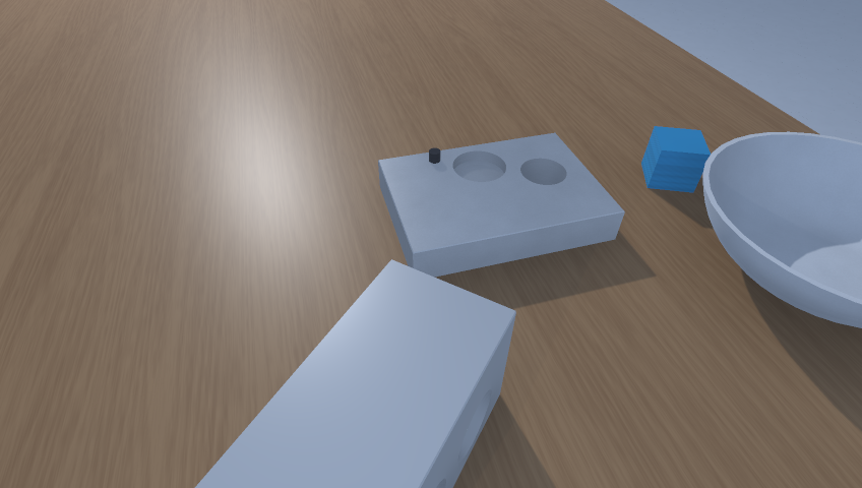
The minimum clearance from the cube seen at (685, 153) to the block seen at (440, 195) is 0.048 metres.
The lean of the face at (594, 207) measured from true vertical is 90 deg.
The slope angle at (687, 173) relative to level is 90 deg.
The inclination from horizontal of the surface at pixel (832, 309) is 61 deg.
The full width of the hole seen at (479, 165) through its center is 0.034 metres.
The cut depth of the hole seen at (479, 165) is 0.008 metres.
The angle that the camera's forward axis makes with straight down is 46 deg.
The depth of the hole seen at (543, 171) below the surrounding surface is 0.017 metres.
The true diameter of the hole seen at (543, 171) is 0.028 metres.
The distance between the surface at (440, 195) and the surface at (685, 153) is 0.158 metres.
